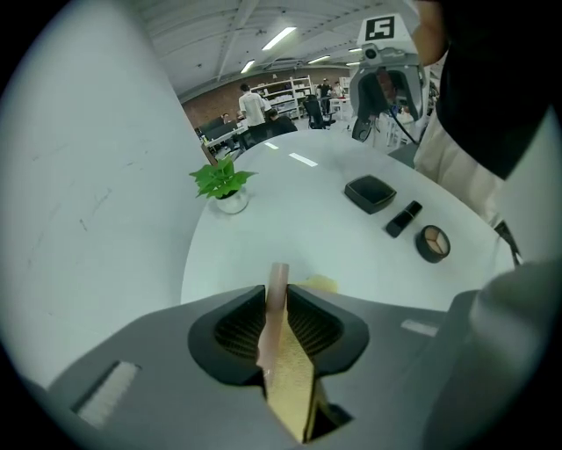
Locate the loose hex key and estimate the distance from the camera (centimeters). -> I can't tell, because I don't see any loose hex key.
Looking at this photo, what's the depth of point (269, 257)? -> 17.9 centimetres
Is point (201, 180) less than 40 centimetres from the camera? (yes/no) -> Yes
